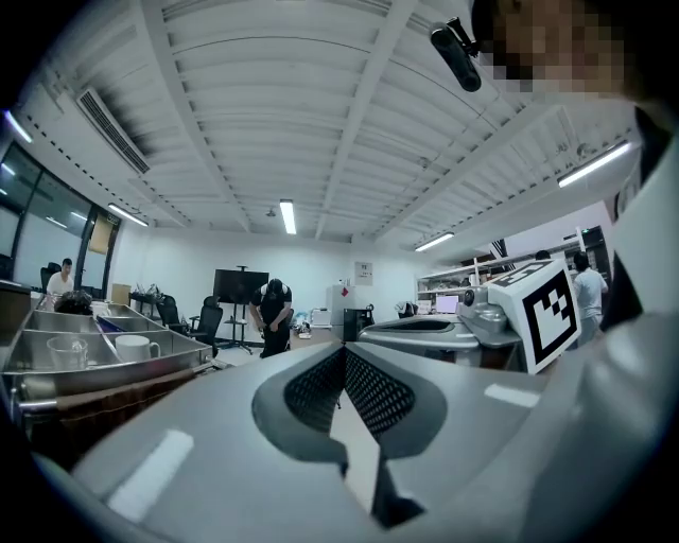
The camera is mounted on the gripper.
Q1. How far is pixel (424, 397) away from pixel (297, 399), in centimeters?
A1. 5.7

Q2. How far is pixel (310, 404) away from pixel (255, 391), in centimeters?
A2. 3.3

Q3. How far is pixel (307, 373) away from pixel (313, 382), in centimeters?
A3. 0.9

Q4. Which sits further from the lens, pixel (424, 397) or pixel (307, 373)?
A4. pixel (307, 373)

Q5. How much distance separates the camera from pixel (255, 391), in centimeters?
A5. 5.1

